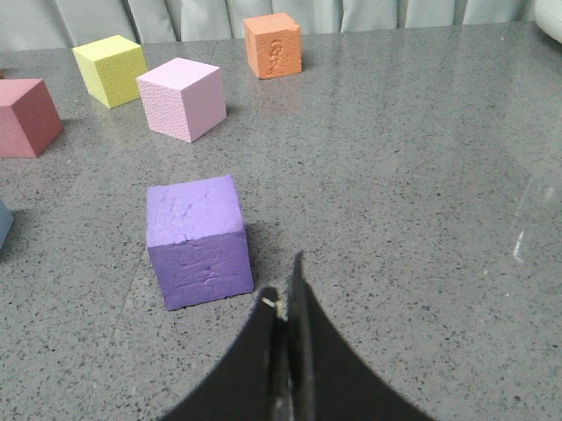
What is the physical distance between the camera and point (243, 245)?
26.7cm

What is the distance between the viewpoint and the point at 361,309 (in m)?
0.280

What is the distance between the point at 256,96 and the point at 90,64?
0.634 feet

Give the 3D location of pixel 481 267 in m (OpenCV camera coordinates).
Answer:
(0.141, 0.046, 0.301)

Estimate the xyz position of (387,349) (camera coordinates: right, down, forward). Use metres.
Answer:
(0.065, 0.088, 0.258)

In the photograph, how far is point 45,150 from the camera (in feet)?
1.506

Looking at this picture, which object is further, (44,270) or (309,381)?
(44,270)

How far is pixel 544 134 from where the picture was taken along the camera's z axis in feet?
1.395

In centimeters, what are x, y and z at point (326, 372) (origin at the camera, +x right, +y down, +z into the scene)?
(0.8, 2.9, 7.4)

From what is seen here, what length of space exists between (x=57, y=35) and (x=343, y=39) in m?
0.459

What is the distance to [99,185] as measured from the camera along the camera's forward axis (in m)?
0.404

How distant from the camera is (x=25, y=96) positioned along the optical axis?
43.1 cm

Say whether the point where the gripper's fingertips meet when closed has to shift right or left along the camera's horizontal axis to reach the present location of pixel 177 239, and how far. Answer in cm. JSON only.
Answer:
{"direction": "left", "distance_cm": 6.2}

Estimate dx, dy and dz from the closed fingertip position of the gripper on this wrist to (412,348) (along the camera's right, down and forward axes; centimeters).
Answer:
(7.6, 5.6, 14.1)

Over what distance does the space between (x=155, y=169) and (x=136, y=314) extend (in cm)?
17.0

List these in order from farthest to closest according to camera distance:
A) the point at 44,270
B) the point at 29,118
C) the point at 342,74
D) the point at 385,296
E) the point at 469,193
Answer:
the point at 342,74, the point at 29,118, the point at 469,193, the point at 44,270, the point at 385,296

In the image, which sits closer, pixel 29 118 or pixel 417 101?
pixel 29 118

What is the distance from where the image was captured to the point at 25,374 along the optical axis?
259 millimetres

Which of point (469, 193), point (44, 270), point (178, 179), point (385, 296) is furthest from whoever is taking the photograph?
point (178, 179)

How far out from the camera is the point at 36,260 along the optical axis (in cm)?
33.3

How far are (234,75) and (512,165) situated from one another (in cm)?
35.8

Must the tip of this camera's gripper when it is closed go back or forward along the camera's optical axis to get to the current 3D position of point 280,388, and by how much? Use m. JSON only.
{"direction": "back", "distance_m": 0.028}

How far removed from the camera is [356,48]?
0.632 meters

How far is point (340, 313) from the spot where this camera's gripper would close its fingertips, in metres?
0.171

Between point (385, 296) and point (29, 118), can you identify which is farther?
point (29, 118)

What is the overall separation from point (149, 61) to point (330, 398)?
65.1cm
